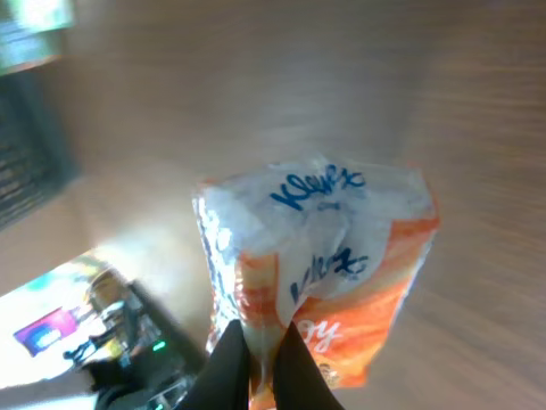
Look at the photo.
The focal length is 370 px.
Can you tell if pixel (354, 313) is closer to the camera than pixel (58, 298)? Write 1 for yes and 0 for no.

1

Can you tell if pixel (365, 320) is closer to the camera than pixel (92, 52)? Write 1 for yes and 0 for no.

1

Can you tell if pixel (131, 174) is closer to the camera than pixel (83, 294)? Write 1 for yes and 0 for no.

1

Tell me the distance from the viewpoint to pixel (173, 350).

approx. 59.7 cm

Taking depth into account, what's the distance between pixel (173, 350) and pixel (365, 320)?

approx. 56.7 cm

